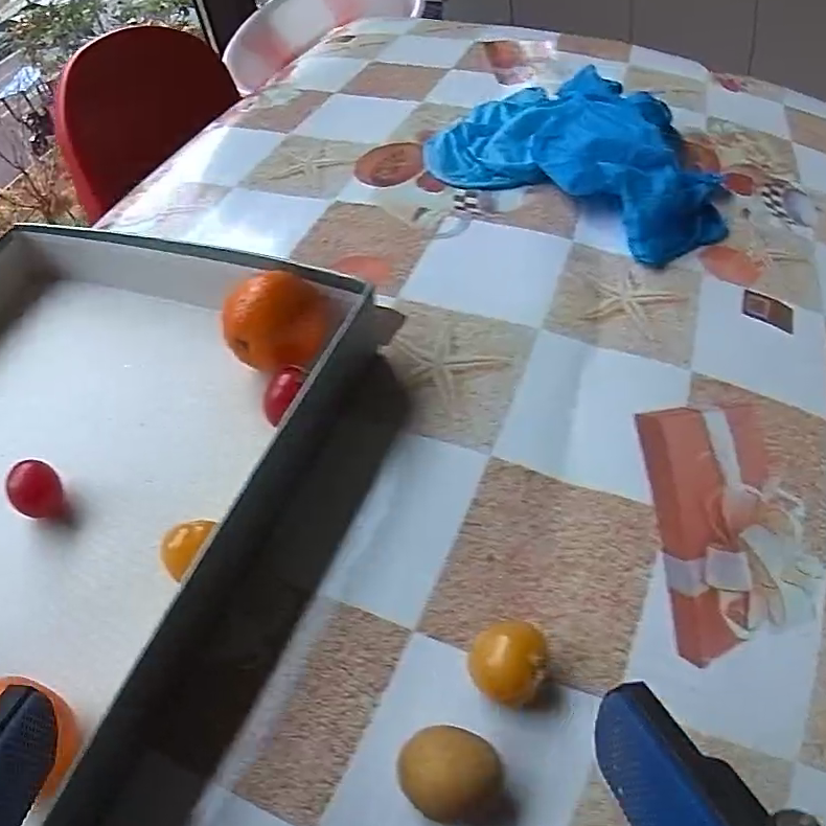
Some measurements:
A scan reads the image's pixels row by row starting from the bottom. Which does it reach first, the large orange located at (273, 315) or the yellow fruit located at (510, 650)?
The yellow fruit.
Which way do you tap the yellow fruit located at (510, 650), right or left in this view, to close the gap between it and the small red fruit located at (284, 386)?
Left.
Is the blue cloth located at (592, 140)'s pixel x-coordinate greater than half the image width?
Yes.
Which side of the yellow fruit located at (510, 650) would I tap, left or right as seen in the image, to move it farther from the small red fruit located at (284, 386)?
Left.
